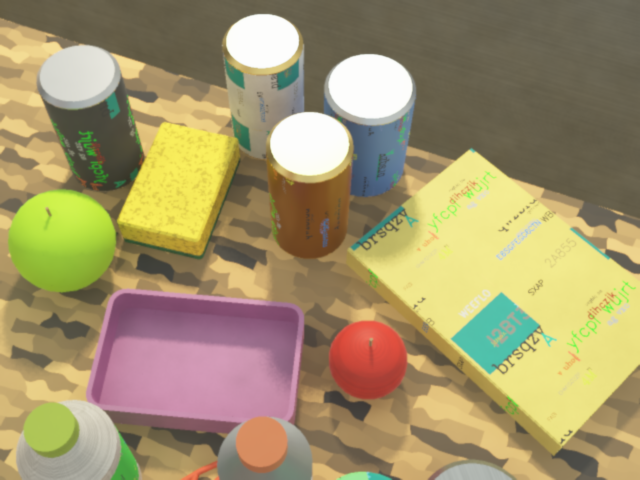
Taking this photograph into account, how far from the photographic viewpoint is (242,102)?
70.2cm

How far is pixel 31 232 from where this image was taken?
2.097 ft

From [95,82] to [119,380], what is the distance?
234mm

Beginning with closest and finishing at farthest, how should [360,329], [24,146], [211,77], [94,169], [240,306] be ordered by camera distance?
[360,329]
[240,306]
[94,169]
[24,146]
[211,77]

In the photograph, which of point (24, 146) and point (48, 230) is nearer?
point (48, 230)

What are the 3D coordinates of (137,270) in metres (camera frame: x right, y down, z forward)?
(-0.154, 0.026, 0.707)

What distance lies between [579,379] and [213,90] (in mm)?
428

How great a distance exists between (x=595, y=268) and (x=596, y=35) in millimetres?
461

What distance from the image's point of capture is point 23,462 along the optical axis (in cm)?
51.8

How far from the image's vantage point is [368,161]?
2.286ft

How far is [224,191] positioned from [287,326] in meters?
0.137

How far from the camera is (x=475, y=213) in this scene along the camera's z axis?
0.712 meters

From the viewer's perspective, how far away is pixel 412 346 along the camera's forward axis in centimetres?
67.4

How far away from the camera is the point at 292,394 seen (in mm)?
621

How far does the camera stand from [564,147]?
4.007 feet

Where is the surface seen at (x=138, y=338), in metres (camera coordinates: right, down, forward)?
(-0.146, 0.079, 0.672)

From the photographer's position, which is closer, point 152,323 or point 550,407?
point 550,407
